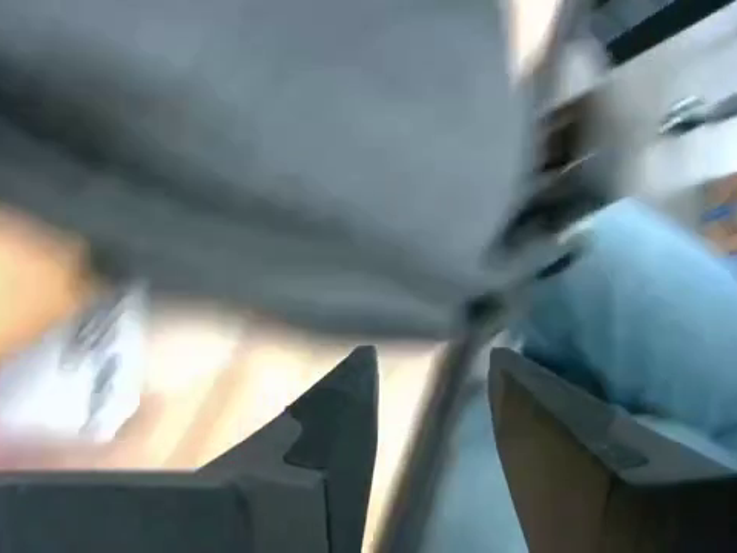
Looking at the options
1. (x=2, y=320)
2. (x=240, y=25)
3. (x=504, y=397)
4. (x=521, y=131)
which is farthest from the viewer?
(x=521, y=131)

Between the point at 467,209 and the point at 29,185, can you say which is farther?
the point at 467,209

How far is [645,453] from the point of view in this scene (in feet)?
0.196

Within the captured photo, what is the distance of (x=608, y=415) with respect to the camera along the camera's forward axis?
0.071 m

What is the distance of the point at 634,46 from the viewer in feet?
1.908

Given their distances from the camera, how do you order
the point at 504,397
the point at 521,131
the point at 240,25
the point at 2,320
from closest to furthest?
the point at 504,397
the point at 2,320
the point at 240,25
the point at 521,131

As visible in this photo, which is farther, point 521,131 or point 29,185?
point 521,131

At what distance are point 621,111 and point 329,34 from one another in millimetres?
124

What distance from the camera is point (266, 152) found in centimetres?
18.4

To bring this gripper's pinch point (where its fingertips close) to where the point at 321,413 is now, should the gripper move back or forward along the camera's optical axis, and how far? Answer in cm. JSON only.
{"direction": "back", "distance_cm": 3.6}

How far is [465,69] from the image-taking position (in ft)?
0.788

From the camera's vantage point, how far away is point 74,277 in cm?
14.8

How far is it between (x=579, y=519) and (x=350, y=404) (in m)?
0.035

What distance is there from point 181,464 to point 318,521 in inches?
4.58

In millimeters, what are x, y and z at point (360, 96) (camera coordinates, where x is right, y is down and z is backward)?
(-3, -75, -208)

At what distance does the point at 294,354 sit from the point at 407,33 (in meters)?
0.154

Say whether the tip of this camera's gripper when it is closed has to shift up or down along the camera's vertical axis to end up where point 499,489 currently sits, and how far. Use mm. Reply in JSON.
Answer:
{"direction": "down", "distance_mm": 70}

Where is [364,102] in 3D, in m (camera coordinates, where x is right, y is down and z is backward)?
(-0.001, -0.073, -0.208)

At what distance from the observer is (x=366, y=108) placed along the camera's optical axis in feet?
0.683

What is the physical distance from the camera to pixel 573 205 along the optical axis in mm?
200

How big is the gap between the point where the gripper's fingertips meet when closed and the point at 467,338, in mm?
109

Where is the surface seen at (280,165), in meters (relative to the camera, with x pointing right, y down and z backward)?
(-0.032, -0.041, -0.186)

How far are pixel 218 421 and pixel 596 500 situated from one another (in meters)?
0.128

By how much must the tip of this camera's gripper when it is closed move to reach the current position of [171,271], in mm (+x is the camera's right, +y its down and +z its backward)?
(-78, -22, -53)

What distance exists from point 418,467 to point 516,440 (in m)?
0.115

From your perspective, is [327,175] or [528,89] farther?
[528,89]

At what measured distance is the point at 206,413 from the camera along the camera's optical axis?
160 mm
